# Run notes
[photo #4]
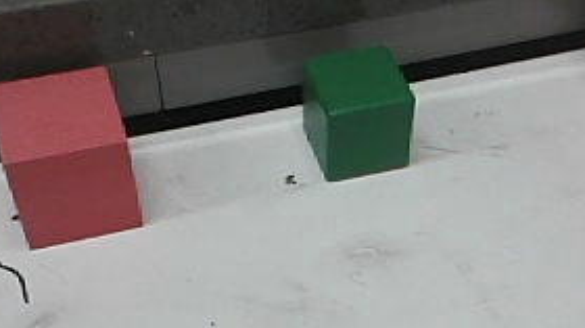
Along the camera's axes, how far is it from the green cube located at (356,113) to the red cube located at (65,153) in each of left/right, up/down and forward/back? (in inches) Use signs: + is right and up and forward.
(-5.4, -1.1, -1.7)
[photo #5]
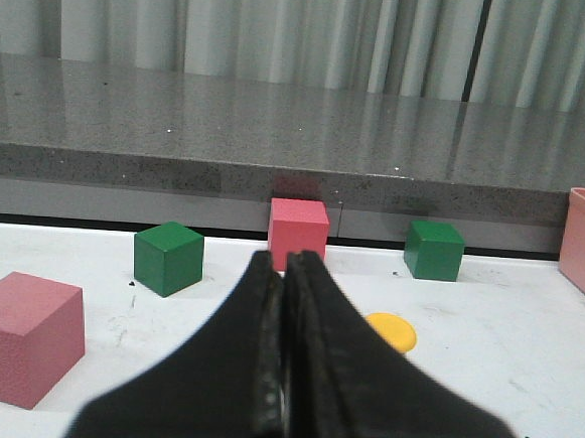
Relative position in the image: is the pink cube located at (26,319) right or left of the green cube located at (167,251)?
left
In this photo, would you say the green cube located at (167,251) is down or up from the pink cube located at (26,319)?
up
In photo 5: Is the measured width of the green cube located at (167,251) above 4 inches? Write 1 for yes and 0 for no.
0
